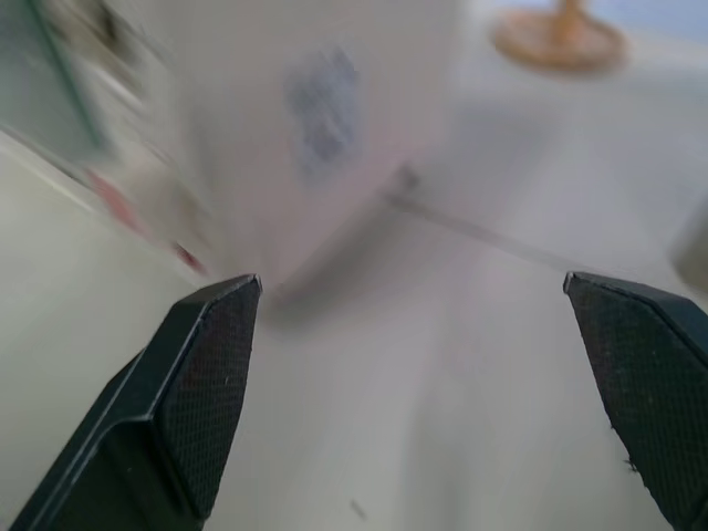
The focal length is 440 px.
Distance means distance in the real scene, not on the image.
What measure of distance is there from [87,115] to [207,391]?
0.404 ft

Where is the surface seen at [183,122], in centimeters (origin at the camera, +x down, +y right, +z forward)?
(-4.1, -4.7, 12.4)

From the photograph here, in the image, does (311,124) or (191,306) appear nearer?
(191,306)

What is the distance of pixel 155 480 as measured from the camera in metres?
0.061

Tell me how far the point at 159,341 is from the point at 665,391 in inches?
3.12

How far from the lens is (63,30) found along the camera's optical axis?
123mm

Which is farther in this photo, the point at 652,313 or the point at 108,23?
the point at 108,23

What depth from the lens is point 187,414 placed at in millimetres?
63

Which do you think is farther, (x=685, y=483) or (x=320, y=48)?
(x=320, y=48)

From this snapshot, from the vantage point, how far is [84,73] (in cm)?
13.2

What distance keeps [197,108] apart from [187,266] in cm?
7.5

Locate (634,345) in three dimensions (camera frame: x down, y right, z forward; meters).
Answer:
(0.014, 0.050, 0.076)

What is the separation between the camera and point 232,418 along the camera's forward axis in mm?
80

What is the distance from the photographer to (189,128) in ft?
0.415

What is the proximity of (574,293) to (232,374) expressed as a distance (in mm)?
76

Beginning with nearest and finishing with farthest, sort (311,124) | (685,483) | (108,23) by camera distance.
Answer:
1. (685,483)
2. (108,23)
3. (311,124)

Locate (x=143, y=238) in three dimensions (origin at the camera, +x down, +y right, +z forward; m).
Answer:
(-0.012, -0.089, 0.189)

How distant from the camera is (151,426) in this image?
2.21 inches

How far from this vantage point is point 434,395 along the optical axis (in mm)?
190

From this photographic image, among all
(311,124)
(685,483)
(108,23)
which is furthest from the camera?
(311,124)

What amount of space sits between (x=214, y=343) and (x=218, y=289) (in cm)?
1.6

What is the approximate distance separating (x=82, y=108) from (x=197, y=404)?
127 mm

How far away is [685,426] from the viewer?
0.064 metres
